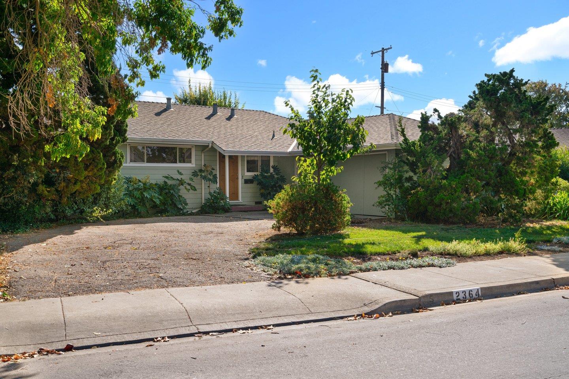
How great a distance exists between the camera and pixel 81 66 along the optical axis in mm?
10711

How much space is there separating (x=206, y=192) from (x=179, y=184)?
1513 mm

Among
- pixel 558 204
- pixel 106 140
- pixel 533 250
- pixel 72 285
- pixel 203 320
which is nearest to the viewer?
pixel 203 320

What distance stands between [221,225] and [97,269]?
22.4ft

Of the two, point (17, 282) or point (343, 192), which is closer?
point (17, 282)

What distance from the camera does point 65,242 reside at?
10992 millimetres

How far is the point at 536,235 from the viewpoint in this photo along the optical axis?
13523mm

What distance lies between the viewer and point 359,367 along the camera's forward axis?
4.68 meters

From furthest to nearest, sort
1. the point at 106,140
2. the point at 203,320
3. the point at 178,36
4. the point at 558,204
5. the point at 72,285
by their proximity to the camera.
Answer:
1. the point at 558,204
2. the point at 106,140
3. the point at 178,36
4. the point at 72,285
5. the point at 203,320

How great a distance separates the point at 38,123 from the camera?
1174cm

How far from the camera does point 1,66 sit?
33.9 ft

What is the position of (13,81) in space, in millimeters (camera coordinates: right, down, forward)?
(-6297, -2500, 11320)

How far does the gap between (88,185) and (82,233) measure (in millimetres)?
2033

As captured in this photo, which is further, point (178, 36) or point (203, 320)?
point (178, 36)

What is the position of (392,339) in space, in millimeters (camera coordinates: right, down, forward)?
(1234, 1716, 5566)

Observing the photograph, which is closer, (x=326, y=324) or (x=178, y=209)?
(x=326, y=324)

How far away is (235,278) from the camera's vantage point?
8.30 meters

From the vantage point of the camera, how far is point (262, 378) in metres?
4.44

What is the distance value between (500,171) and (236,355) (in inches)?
518

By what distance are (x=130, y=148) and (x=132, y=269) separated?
11.3m

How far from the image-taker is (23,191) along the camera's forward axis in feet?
42.3

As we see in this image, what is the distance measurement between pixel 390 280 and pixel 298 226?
4.38 meters

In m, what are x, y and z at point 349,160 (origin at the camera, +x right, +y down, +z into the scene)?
(2.72, -1.20, 20.39)
